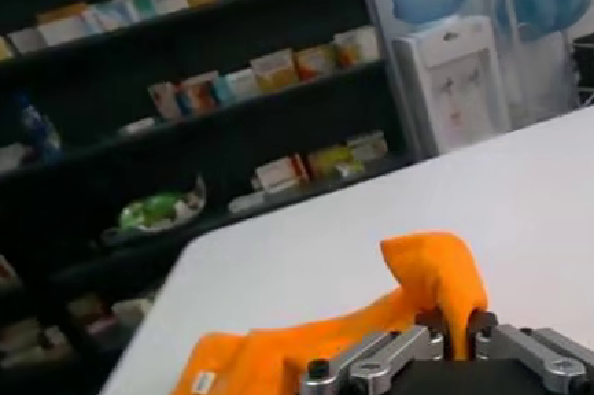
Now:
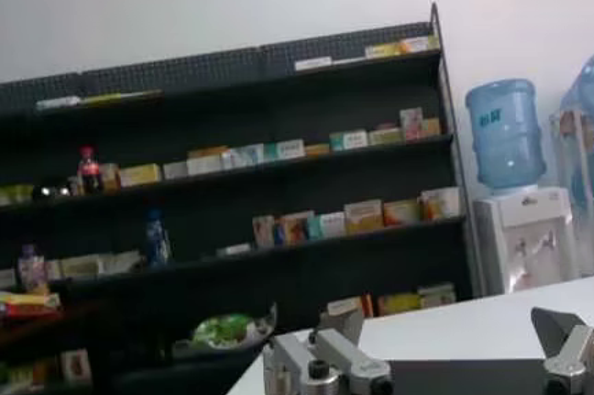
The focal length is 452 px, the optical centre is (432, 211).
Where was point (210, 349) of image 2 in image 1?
[143, 232]
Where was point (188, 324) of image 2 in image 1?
[111, 211]
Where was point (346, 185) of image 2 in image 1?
[247, 37]
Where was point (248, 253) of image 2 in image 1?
[154, 129]
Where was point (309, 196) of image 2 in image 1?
[206, 55]
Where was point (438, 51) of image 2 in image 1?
out of view
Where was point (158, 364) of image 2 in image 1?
[92, 255]
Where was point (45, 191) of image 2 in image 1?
out of view
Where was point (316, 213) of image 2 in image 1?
[220, 73]
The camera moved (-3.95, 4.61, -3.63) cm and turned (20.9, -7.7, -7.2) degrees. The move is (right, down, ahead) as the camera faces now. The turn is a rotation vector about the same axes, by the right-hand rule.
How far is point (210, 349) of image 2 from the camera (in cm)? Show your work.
In image 1: (143, 232)
Lens distortion: small
With the camera's turn undone = (143, 232) rotated by (-20.9, 7.7, 7.2) degrees = (195, 365)
Shift in y = 365 - 349 = 16 px
Pixels from centre = 365 - 211 = 154 px
Depth = (focal length * move down - pixels from centre * move ahead) / shift = (452 * 4.61 - 154 * (-3.63)) / 16 = (2083.72 - (-559.02)) / 16 = 2642.74 / 16 = 165.2 cm
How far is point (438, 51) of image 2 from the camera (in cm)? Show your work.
In image 1: out of view, so can't triangulate
Depth ≈ 167.5 cm
